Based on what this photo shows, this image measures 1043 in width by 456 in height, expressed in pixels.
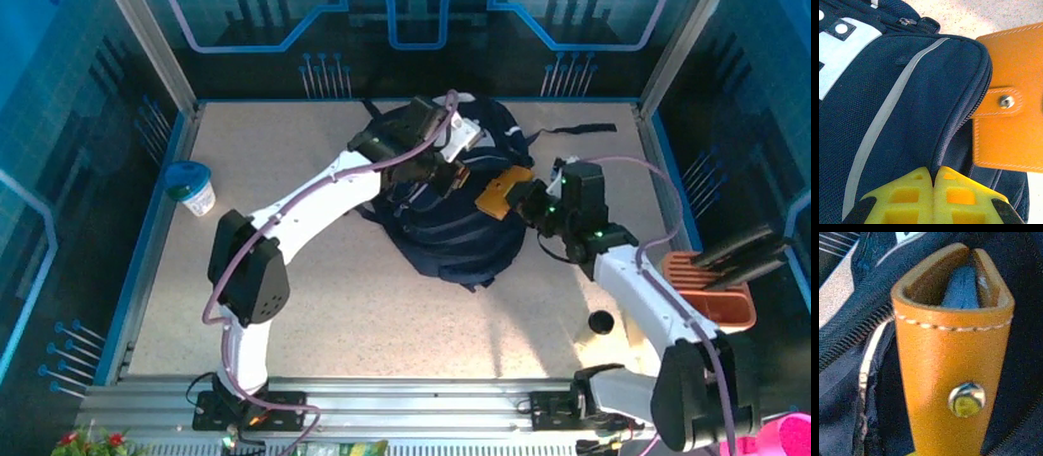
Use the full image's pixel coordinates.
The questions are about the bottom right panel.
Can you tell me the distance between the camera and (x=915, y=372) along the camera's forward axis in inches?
2.32

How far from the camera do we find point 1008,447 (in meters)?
0.170

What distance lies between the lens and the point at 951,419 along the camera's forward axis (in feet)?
0.198

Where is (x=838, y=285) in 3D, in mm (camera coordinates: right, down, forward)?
(-181, -115, 653)

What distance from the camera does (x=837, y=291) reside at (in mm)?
653

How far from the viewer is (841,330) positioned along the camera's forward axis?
0.378 feet

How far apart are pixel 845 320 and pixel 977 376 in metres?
0.070

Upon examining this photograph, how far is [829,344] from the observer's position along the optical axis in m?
0.118

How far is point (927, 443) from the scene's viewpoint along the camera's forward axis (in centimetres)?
6.3

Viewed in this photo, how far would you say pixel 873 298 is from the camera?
114 millimetres

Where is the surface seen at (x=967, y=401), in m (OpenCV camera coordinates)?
(0.007, 0.010, 0.058)
